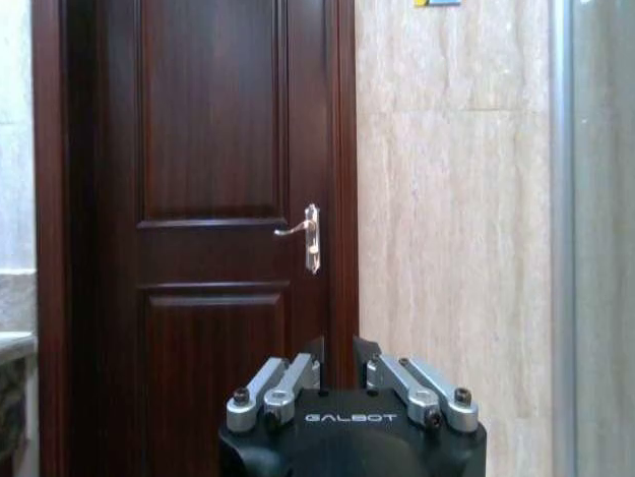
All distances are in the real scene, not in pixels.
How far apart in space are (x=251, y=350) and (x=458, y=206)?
637mm

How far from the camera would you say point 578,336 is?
779mm

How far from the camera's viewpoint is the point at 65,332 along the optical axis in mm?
856

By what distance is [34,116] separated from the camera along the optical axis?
34.10 inches

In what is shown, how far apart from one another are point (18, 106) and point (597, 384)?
157.0 centimetres

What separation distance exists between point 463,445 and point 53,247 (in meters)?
1.046

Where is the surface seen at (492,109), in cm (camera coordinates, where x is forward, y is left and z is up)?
(83.5, -45.0, 24.9)

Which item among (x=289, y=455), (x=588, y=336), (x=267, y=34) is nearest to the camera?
(x=289, y=455)

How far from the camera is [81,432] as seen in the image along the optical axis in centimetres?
90.0

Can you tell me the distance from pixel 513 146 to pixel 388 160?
322mm

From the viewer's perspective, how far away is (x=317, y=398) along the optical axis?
0.137 m

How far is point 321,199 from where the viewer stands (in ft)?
3.082

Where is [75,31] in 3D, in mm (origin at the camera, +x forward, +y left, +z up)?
(904, 658, 423)

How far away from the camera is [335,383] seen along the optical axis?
80.6 cm

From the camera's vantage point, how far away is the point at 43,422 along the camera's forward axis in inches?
33.19

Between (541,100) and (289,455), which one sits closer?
(289,455)

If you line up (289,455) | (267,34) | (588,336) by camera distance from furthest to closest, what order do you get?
(267,34) → (588,336) → (289,455)

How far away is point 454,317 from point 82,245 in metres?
1.015

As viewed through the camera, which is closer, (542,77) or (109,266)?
(542,77)

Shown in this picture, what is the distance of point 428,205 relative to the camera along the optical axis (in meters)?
0.835

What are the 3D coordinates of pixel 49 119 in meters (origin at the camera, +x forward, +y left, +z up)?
(0.864, 0.699, 0.232)

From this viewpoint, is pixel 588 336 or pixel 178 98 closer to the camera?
pixel 588 336

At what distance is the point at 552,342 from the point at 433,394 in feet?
2.932
